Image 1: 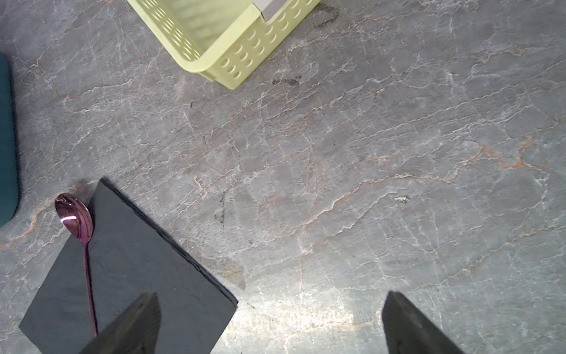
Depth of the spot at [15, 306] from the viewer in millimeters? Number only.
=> 324
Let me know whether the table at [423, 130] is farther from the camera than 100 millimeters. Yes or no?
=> yes
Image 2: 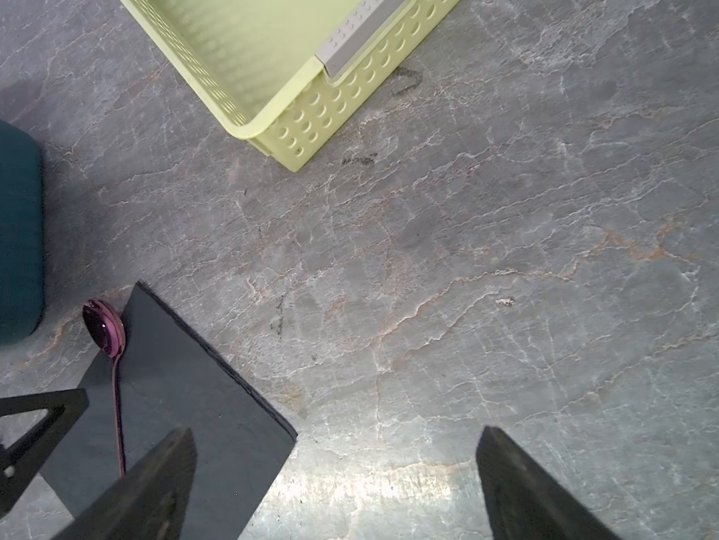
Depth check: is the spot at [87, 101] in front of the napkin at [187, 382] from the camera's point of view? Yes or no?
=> no
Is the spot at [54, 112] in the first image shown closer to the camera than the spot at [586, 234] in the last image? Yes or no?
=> no
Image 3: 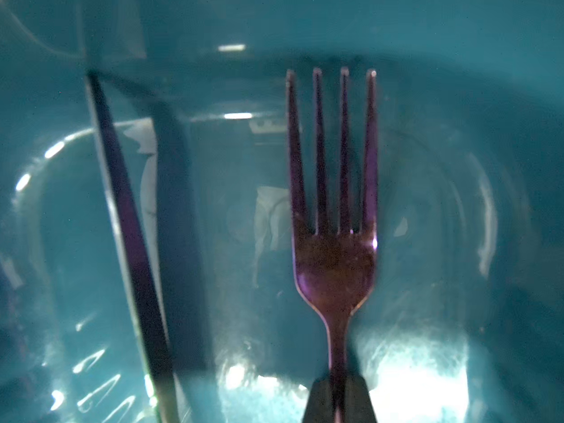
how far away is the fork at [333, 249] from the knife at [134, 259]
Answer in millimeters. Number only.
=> 55
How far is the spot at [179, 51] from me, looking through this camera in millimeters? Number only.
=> 73
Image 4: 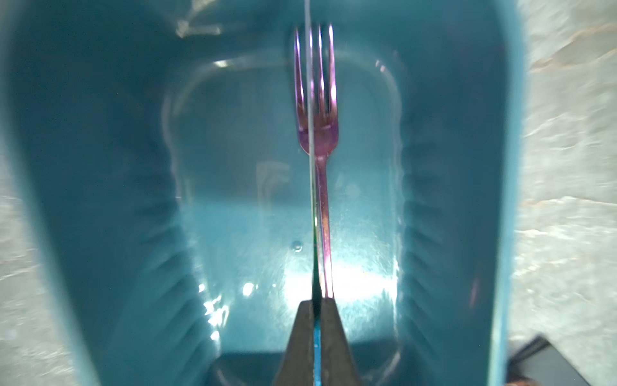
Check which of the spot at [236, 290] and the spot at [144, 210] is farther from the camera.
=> spot at [236, 290]
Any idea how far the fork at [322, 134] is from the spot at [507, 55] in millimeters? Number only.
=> 81
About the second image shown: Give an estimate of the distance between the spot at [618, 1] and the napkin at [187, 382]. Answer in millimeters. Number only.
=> 417
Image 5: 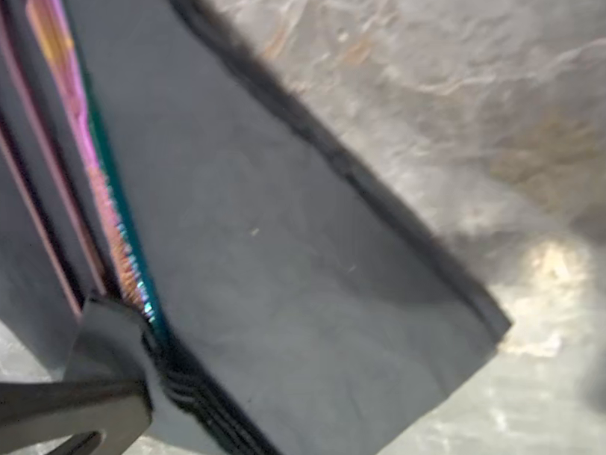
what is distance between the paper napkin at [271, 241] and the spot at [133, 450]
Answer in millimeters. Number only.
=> 154
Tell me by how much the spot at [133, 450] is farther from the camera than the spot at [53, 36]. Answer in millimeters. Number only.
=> 88
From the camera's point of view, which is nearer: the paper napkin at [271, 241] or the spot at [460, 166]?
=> spot at [460, 166]
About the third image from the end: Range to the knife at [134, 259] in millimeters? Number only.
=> 91
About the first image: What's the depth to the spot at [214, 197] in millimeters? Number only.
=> 271
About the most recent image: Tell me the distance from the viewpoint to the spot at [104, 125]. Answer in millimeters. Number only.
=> 162
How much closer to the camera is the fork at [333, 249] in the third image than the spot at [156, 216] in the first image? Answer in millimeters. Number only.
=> 204
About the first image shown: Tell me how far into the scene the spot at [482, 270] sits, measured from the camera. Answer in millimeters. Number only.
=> 228
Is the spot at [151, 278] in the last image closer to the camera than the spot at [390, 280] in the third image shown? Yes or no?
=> no
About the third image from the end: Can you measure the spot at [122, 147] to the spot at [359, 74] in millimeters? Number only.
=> 64
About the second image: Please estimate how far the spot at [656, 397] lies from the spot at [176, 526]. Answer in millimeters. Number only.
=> 253
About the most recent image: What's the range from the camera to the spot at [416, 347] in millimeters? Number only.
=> 123
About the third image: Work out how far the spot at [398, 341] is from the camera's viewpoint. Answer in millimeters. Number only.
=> 85
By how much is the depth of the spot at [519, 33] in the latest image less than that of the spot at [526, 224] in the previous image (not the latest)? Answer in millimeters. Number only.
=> 64
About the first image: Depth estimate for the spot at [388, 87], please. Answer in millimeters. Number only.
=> 238
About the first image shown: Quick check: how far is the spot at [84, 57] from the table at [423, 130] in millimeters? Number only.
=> 375
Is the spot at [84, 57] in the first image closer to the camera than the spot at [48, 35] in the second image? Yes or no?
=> yes
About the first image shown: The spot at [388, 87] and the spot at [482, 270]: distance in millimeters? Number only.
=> 158
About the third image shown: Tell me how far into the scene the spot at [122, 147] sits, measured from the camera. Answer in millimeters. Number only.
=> 89
